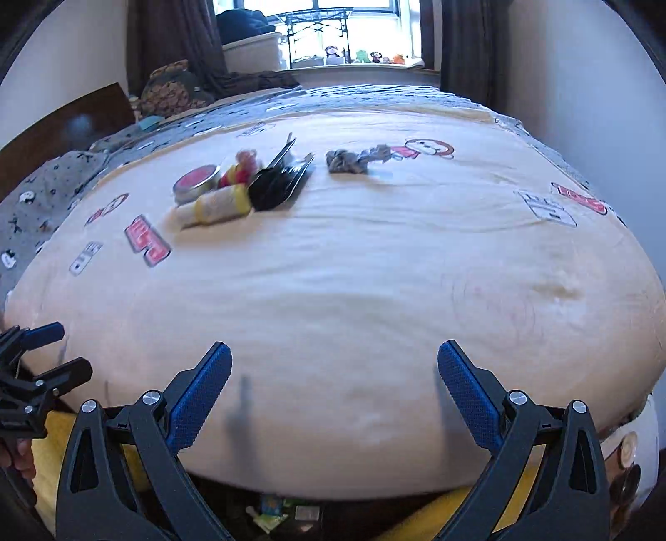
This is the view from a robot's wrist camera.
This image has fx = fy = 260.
Which is closer: pixel (267, 73), the cream bedsheet at (354, 271)?
=> Closer: the cream bedsheet at (354, 271)
Which is closer: pixel (308, 107), pixel (264, 191)?
=> Closer: pixel (264, 191)
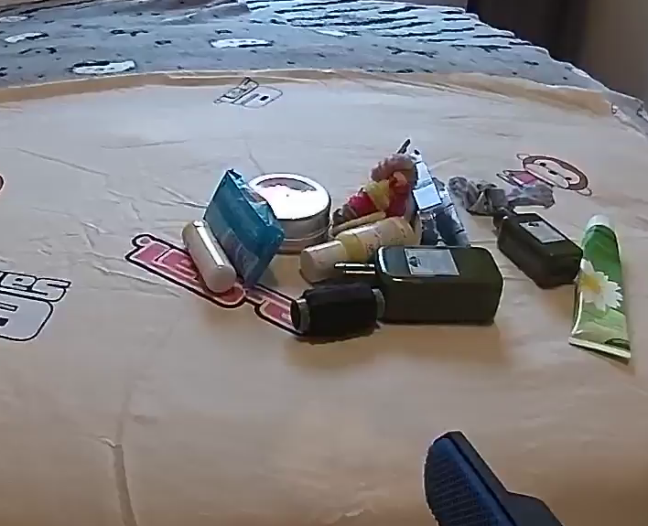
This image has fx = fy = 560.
Which is closer: the tan cartoon-print sheet at (35, 389), pixel (80, 134)?
=> Closer: the tan cartoon-print sheet at (35, 389)
Which is closer: pixel (515, 410), pixel (22, 44)?
=> Closer: pixel (515, 410)
